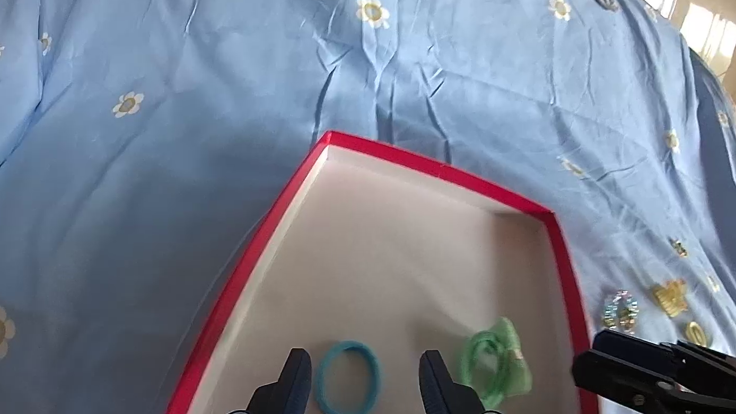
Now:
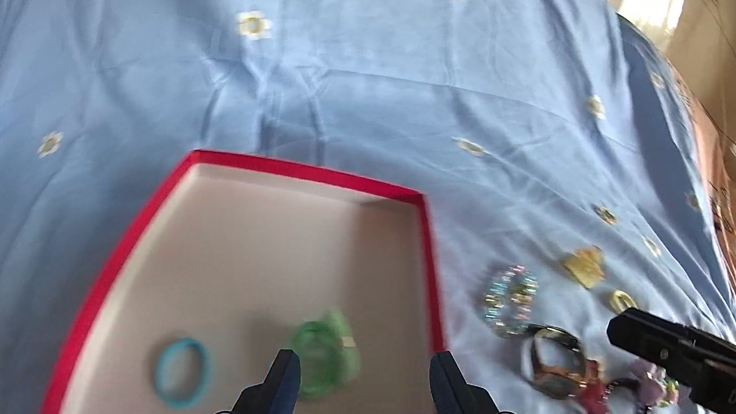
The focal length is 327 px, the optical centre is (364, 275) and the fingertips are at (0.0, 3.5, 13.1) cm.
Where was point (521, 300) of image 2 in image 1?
[627, 324]
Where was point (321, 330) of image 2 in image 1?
[494, 341]
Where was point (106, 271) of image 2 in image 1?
[244, 254]
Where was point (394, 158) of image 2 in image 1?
[516, 171]
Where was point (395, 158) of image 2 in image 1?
[516, 171]
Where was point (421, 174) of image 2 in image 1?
[542, 191]
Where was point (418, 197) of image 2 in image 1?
[548, 214]
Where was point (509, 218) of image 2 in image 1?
[615, 244]
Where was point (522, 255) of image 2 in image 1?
[625, 281]
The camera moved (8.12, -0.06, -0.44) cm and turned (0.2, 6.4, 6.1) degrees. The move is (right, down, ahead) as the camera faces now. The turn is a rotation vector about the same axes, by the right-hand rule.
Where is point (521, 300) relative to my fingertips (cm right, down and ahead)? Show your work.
Match in image 1: (627, 324)
Lens distortion: too large to triangulate
Depth ≈ 24.7 cm
Right of the camera ≈ 12.9 cm
Down from the camera ≈ 2.1 cm
Offset = (right, down, depth) - fingertips = (12.9, 2.1, 24.7) - (0.0, 3.5, 13.1) = (12.9, -1.4, 11.6) cm
If I closed now, would that point be between the fingertips? no
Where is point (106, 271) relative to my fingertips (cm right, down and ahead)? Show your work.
Match in image 1: (244, 254)
Lens distortion: too large to triangulate
Depth ≈ 15.3 cm
Right of the camera ≈ -15.7 cm
Down from the camera ≈ -0.2 cm
Offset = (right, down, depth) - fingertips = (-15.7, -0.2, 15.3) - (0.0, 3.5, 13.1) = (-15.7, -3.7, 2.2) cm
If I closed now, would that point be between the fingertips? no
